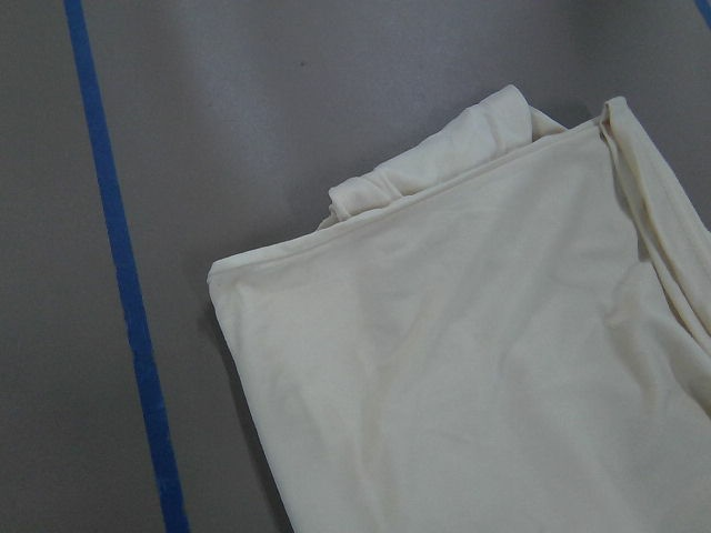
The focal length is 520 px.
Operator: Compute the depth of the spot at (4, 254) in camera coordinates. Report lengths in cm. Tell me briefly.
Robot: Roughly 25.9 cm from the viewpoint.
Operator: camera to the spot at (252, 419) distance pls
Report lengths in cm. Tell me briefly.
Robot: Somewhere near 24.2 cm.
Operator: Which is nearer to us in this shot, the spot at (132, 111) or the spot at (399, 420)? Answer in a sentence.
Robot: It looks like the spot at (399, 420) is nearer.
Operator: How far away from the viewer does the spot at (612, 198) sit (cm)? Tell me briefly.
Robot: Roughly 29.2 cm from the viewpoint.
